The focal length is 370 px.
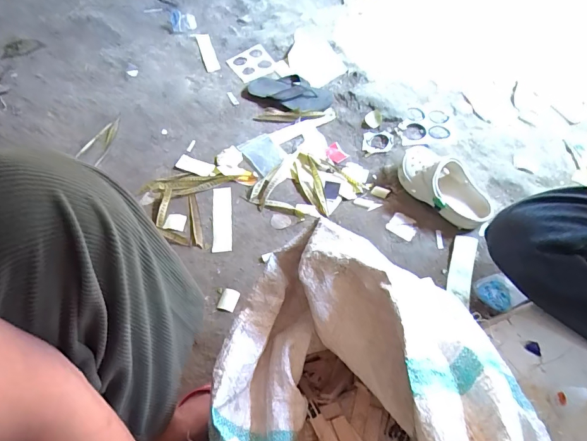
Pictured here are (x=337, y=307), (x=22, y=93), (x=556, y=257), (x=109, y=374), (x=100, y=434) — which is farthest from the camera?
(x=22, y=93)

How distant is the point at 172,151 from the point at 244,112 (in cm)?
23.7

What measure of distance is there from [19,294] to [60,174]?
0.279 ft

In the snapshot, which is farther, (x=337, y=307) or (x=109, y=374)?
(x=337, y=307)

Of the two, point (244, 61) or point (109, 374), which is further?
point (244, 61)

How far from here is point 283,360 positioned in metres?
0.45

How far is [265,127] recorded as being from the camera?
41.72 inches

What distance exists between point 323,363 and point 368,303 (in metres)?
0.20

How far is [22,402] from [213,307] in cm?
50.6

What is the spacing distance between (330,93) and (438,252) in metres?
0.56

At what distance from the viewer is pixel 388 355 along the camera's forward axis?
0.43 meters

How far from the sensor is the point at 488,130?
95.6 centimetres

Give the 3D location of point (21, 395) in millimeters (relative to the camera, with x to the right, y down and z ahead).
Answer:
(-167, 107, 227)

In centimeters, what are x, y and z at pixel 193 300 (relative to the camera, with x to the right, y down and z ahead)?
(-13.3, 10.7, 49.5)

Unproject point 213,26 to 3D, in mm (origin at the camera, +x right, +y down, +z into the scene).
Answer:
(-312, -751, 1436)

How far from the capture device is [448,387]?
369mm

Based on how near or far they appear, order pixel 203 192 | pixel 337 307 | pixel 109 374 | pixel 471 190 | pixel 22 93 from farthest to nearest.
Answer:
pixel 22 93 → pixel 203 192 → pixel 471 190 → pixel 337 307 → pixel 109 374

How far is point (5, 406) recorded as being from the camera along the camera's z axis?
0.22 m

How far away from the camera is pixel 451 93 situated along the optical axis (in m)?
1.02

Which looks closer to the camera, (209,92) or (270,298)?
(270,298)

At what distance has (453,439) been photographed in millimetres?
339

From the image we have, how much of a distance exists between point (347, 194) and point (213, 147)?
39.1 centimetres

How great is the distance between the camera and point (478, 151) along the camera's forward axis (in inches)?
36.25
